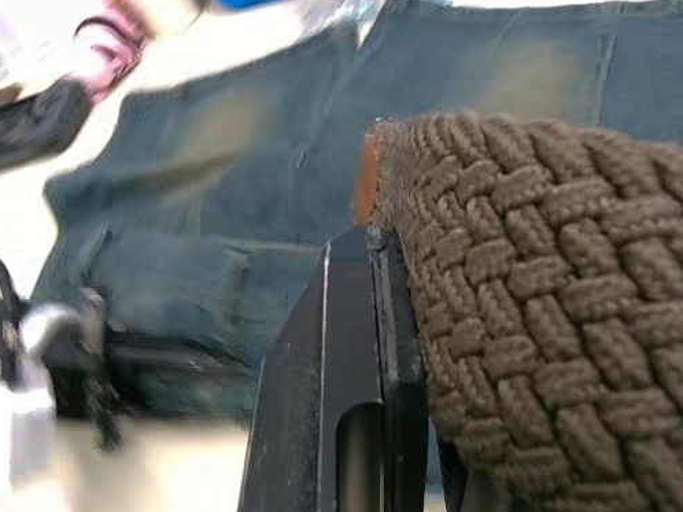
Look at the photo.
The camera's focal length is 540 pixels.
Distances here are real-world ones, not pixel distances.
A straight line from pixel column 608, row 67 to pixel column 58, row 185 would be 478 millimeters long.
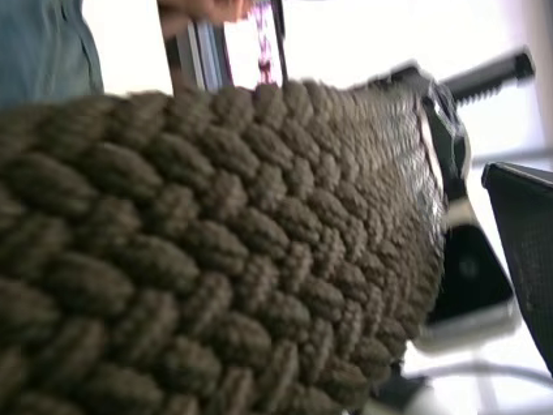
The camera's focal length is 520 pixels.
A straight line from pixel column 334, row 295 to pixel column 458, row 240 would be 142 millimeters long.
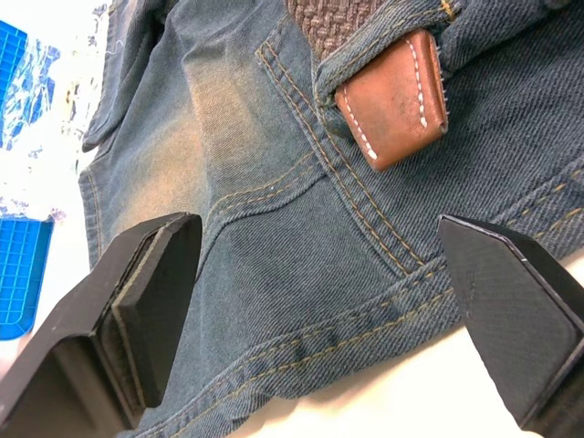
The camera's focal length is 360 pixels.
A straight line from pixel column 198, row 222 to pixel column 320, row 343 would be 62 millimeters long.
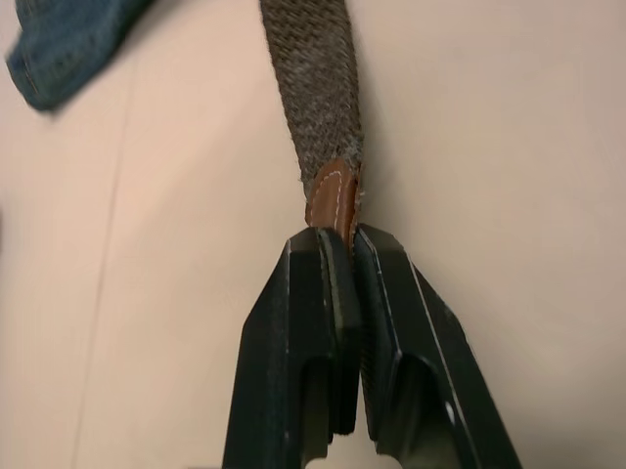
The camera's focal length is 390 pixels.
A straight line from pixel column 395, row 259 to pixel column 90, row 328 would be 206 millimeters long.
